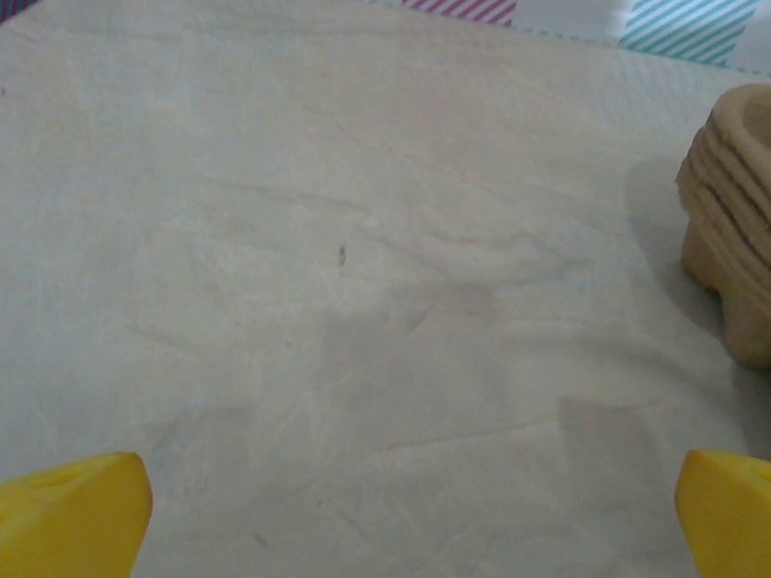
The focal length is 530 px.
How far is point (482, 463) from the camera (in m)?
0.159
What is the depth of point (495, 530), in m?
0.146
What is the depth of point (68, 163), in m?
0.225
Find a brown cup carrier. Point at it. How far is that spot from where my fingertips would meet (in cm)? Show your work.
Where the fingertips would meet: pixel (411, 483), depth: about 9.3 cm
Brown cup carrier: pixel (760, 171), depth: about 16.4 cm
Ahead = object depth - fingertip depth = 16.4 - 9.3 = 7.1 cm
Right of the fingertips: about 11.1 cm
Down from the fingertips: about -7.1 cm
Distance = sqrt(ahead^2 + right^2 + down^2) = sqrt(7.1^2 + 11.1^2 + (-7.1)^2) = 15.0 cm
